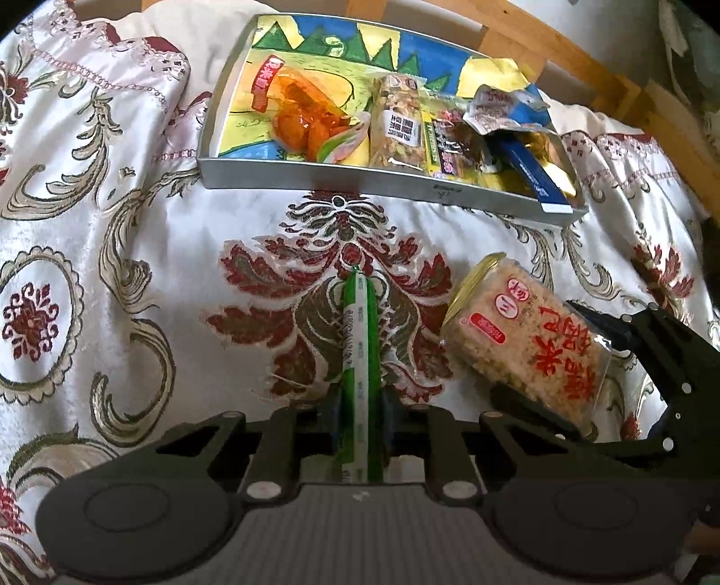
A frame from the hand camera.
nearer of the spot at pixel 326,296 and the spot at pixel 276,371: the spot at pixel 276,371
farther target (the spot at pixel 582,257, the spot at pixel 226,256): the spot at pixel 582,257
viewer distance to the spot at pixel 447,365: 0.18 m
